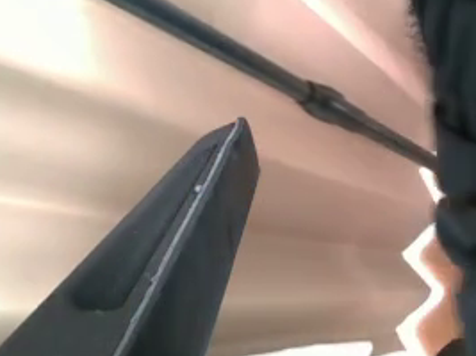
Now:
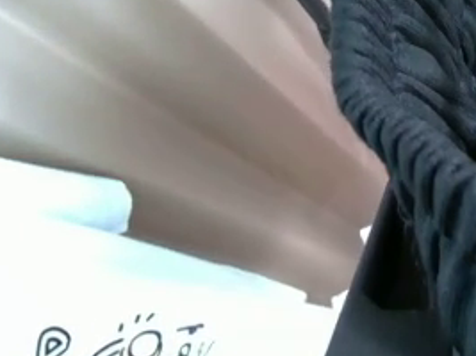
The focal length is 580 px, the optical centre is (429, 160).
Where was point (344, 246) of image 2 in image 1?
[395, 275]
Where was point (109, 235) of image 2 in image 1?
out of view
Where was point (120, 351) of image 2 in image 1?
out of view
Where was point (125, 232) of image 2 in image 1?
out of view
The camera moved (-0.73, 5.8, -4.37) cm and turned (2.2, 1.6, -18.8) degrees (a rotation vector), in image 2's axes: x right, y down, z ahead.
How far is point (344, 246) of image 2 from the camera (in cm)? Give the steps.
In image 1: (395, 275)
Lens distortion: small
Without the rotation = (395, 275) rotated by (-2.2, -1.6, 18.8) degrees = (339, 278)
Disparity in y = 278 − 246 = 32 px
Pixels from centre = 278 − 160 = 118 px
Depth = (focal length × move down − pixels from centre × move ahead) / disparity = (580 × 5.8 − 118 × (-4.37)) / 32 = (3364 − (-515.66)) / 32 = 3879.66 / 32 = 121.2 cm
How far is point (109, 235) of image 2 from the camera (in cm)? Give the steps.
In image 1: out of view, so can't triangulate
Depth ≈ 61.0 cm
